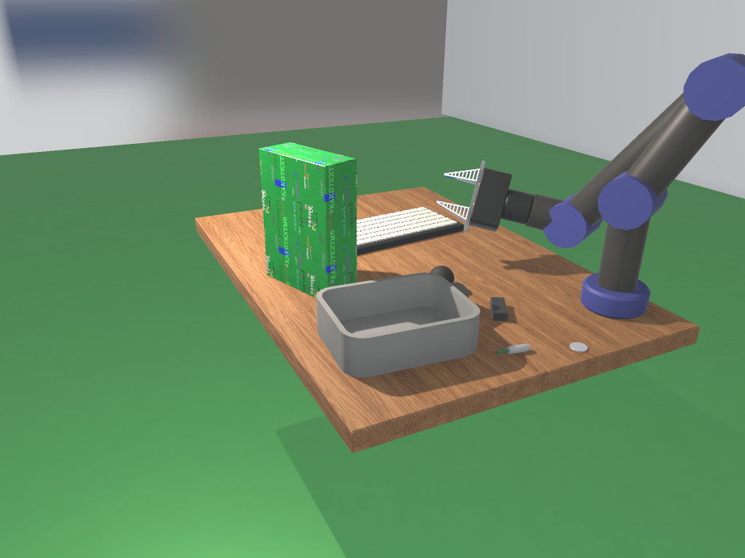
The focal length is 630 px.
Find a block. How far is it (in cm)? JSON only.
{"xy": [498, 309], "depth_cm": 90.4}
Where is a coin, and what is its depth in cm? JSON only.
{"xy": [578, 346], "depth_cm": 83.3}
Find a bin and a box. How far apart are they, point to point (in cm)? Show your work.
Bin: at (393, 313), depth ≈ 91.2 cm
Box: at (309, 216), depth ≈ 91.3 cm
Gap across the image ≈ 18.5 cm
Depth gap = 91.3 - 91.2 = 0.1 cm
Distance = √(gap across the image² + depth gap²) = √(18.5² + 0.1²) = 18.5 cm
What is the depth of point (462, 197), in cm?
372.2
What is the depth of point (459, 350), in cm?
80.5
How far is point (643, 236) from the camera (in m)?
0.878
